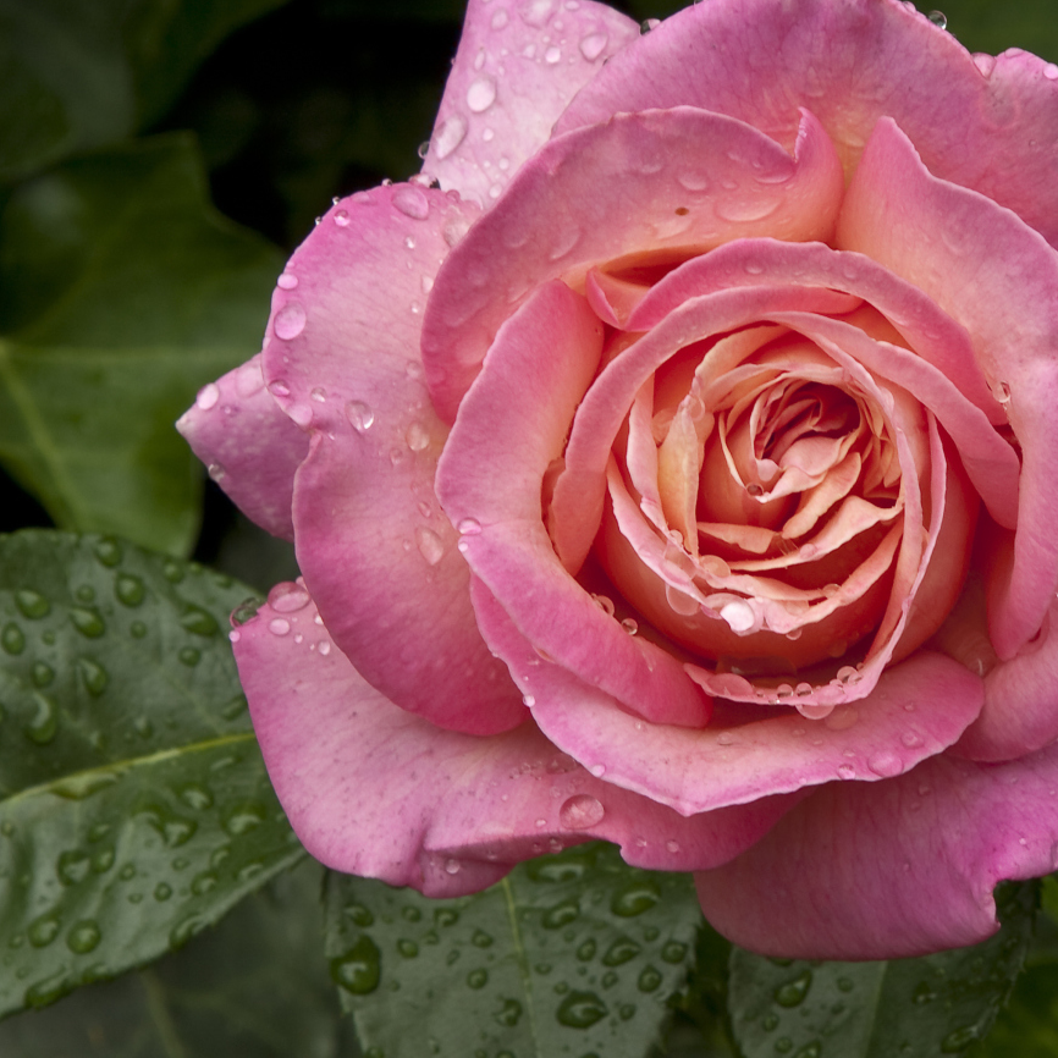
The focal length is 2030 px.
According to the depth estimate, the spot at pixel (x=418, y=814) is 18 cm from the camera.
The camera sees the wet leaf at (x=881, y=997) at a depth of 21 cm.
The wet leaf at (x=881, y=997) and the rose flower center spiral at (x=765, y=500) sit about 6 cm from each other.
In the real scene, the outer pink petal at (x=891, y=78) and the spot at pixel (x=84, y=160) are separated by 17 cm, point to point.
